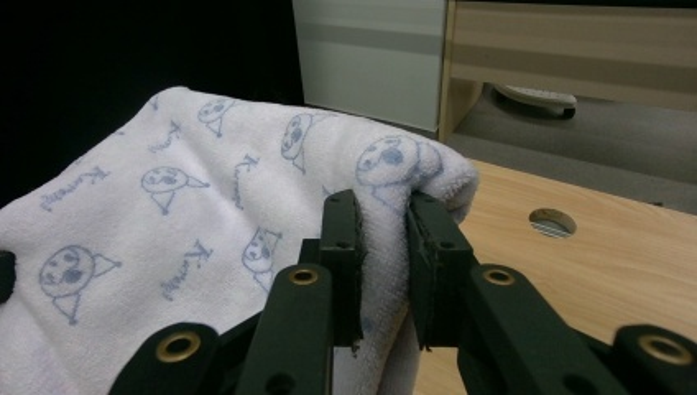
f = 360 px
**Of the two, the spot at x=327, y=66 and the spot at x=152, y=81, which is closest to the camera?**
spot at x=152, y=81

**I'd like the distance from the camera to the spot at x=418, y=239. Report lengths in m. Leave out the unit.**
0.083

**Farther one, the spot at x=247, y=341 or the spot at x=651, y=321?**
spot at x=651, y=321

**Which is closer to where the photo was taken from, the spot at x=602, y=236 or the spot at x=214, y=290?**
spot at x=214, y=290

